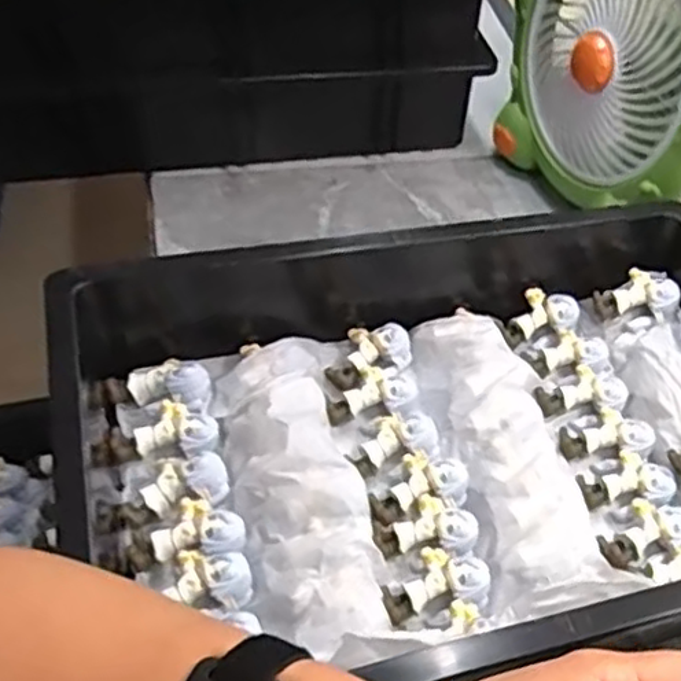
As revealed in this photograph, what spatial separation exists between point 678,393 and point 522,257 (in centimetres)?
16.5

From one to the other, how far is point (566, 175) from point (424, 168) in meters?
0.141

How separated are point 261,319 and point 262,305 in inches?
0.81

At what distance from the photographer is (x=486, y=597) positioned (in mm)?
443

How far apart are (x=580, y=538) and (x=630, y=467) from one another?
0.069 meters

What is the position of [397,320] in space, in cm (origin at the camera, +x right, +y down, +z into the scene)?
(4.2, -1.1, 57.7)

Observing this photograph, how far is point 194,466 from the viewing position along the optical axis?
0.492 m

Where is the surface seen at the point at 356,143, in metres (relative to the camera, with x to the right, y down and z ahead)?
(0.019, -0.176, 0.786)

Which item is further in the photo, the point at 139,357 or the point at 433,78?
the point at 433,78

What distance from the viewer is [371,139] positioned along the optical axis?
2.567 ft

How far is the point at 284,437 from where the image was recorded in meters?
0.489

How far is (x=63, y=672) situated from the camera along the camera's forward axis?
0.932 ft

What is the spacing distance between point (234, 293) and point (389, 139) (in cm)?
26.2

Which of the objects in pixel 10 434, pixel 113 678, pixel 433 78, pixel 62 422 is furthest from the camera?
pixel 10 434

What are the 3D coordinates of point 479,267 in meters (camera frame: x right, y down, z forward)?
(0.108, -0.054, 0.626)

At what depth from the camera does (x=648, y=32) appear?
2.025 feet

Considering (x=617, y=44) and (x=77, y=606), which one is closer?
(x=77, y=606)

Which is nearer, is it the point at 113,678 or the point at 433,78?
the point at 113,678

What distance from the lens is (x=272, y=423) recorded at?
1.635ft

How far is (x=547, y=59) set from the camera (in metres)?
0.715

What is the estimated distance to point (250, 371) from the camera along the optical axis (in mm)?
545

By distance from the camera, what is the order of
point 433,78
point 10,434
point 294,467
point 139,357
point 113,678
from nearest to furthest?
point 113,678 → point 294,467 → point 139,357 → point 433,78 → point 10,434

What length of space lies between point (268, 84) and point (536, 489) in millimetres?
419
